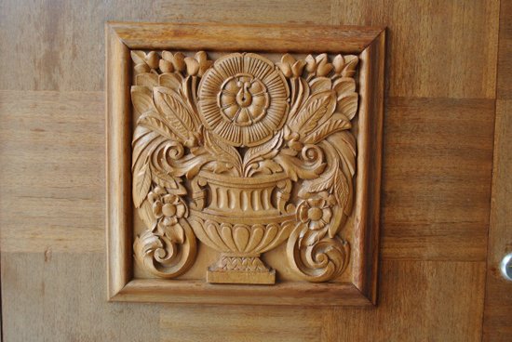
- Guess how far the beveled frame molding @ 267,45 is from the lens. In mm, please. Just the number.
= 598
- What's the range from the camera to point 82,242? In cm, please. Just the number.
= 62.8
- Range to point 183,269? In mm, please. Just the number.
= 624
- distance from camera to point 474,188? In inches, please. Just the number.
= 24.5
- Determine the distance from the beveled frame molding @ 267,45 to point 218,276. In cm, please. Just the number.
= 29.2
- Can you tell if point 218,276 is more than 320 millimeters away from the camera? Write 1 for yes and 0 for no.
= 1
